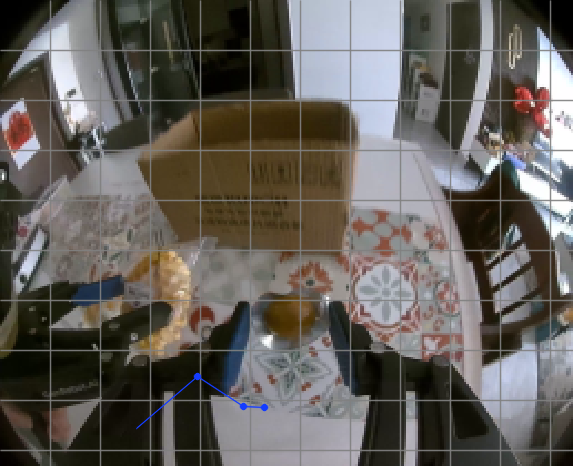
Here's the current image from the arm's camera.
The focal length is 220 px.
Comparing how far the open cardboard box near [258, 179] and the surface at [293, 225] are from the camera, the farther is the surface at [293, 225].
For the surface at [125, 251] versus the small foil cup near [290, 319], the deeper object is the surface at [125, 251].
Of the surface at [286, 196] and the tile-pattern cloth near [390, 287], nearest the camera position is the surface at [286, 196].
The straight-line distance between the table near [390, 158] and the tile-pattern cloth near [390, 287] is 32 centimetres.
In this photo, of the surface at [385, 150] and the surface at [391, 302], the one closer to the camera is the surface at [391, 302].
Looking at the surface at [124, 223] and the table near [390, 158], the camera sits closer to the surface at [124, 223].
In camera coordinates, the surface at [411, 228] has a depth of 29 centimetres.
